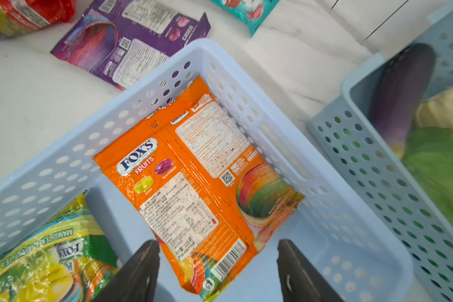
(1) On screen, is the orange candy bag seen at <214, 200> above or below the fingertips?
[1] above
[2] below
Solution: 1
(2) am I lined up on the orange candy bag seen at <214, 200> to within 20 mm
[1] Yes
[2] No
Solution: 2
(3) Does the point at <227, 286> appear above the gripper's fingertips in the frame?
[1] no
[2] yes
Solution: 1
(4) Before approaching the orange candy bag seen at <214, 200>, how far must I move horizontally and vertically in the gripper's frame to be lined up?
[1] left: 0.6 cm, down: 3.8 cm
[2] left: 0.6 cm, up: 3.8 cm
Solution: 1
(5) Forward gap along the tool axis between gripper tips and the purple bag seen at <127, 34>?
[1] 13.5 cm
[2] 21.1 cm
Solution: 2
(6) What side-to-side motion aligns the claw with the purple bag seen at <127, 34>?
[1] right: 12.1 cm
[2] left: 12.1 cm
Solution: 2
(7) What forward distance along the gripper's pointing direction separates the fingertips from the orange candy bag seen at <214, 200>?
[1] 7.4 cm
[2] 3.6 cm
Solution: 1
